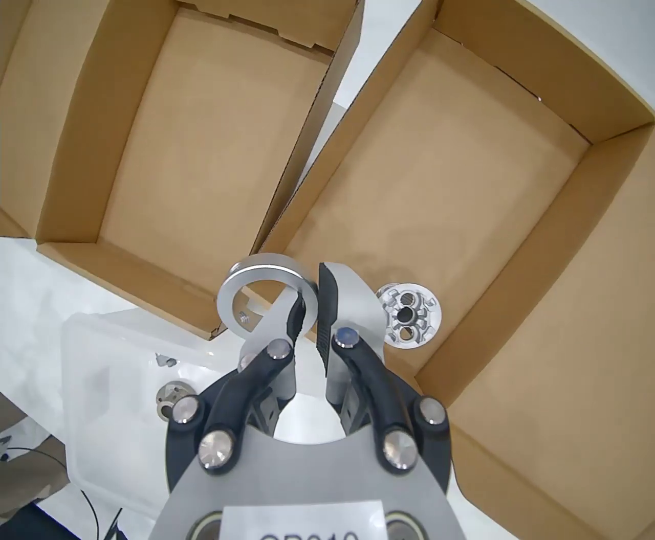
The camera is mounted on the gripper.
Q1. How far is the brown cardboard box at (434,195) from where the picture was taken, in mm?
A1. around 254 mm

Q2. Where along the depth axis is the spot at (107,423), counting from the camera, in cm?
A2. around 29.5 cm

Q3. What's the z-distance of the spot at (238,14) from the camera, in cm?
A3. around 21.7 cm

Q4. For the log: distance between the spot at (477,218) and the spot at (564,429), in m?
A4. around 0.203 m

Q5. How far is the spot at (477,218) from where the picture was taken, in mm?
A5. around 252 mm

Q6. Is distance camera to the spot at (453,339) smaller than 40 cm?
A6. yes

